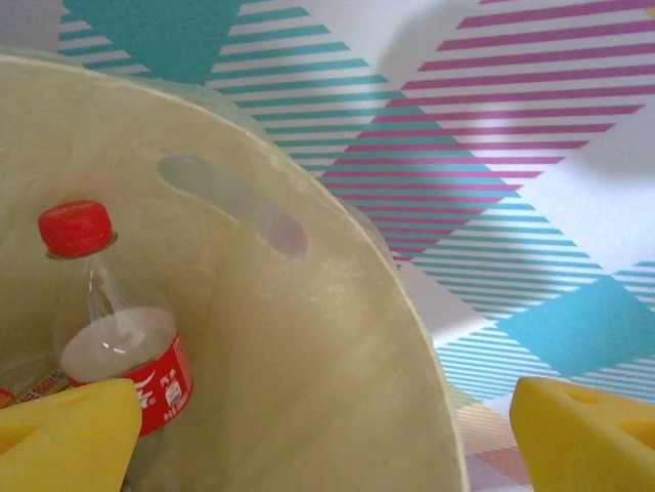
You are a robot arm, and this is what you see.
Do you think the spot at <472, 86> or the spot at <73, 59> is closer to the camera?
Between the spot at <472, 86> and the spot at <73, 59>, the one closer to the camera is the spot at <472, 86>.
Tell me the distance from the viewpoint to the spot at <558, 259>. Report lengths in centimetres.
From the viewpoint of this photo, the spot at <558, 259> is 25.0cm away.
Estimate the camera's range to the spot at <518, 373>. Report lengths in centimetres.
The spot at <518, 373> lies at roughly 34.0cm from the camera.
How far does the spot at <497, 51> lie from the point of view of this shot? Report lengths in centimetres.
The depth of the spot at <497, 51> is 18.2cm.
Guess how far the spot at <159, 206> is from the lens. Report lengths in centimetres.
The z-distance from the camera to the spot at <159, 206> is 21.8cm.
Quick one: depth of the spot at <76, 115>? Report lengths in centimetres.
Seen from the camera, the spot at <76, 115> lies at a depth of 16.3cm.
